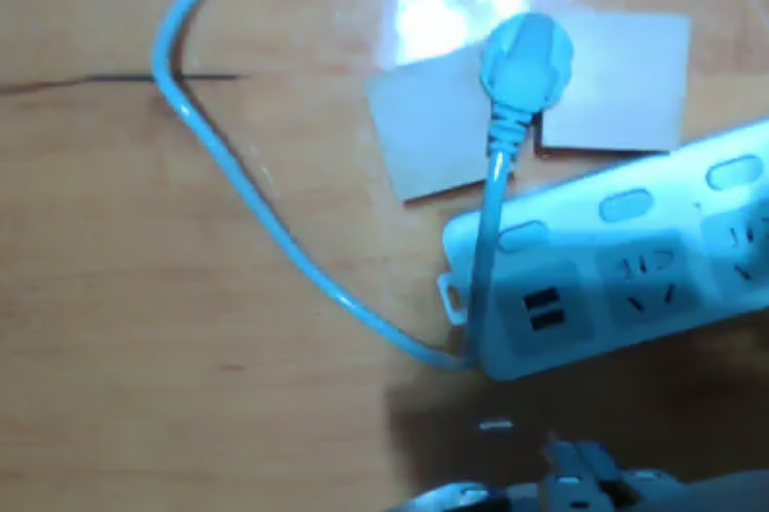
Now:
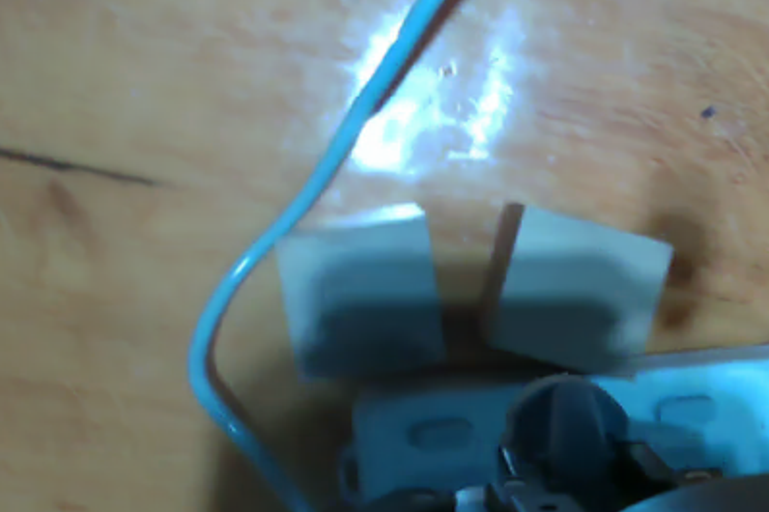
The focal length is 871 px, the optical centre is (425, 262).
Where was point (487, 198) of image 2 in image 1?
hidden
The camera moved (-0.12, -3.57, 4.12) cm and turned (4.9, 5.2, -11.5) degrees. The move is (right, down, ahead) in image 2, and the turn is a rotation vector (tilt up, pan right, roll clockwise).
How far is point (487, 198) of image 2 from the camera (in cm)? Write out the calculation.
In image 1: hidden, so can't triangulate
Depth ≈ 32.5 cm
